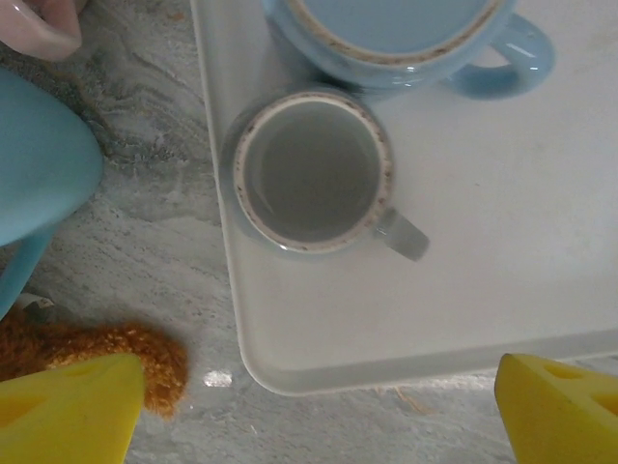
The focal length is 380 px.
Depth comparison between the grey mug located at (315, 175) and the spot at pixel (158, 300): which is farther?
spot at pixel (158, 300)
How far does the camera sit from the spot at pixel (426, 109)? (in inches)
8.8
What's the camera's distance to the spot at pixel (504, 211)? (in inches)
9.2
